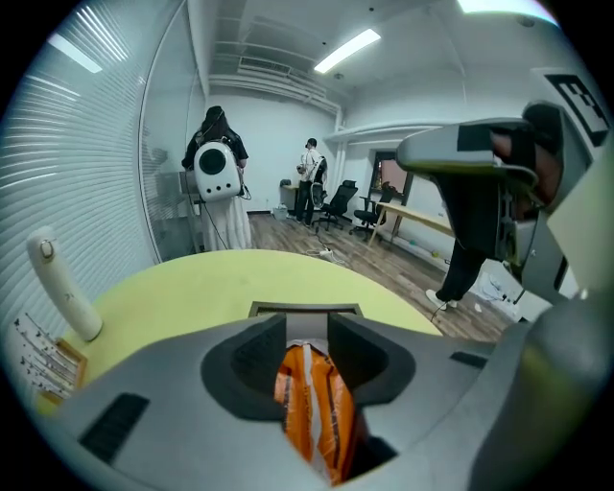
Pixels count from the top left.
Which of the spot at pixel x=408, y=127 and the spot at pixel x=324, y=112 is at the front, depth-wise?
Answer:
It's the spot at pixel x=408, y=127.
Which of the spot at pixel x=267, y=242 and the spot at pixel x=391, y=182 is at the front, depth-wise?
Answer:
It's the spot at pixel x=267, y=242.
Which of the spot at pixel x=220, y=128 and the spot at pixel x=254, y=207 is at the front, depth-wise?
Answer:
It's the spot at pixel x=220, y=128.
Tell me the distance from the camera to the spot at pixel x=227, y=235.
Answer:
Close to 3.9 feet.
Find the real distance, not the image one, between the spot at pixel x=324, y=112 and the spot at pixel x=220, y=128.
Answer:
Somewhere around 10.3 feet.
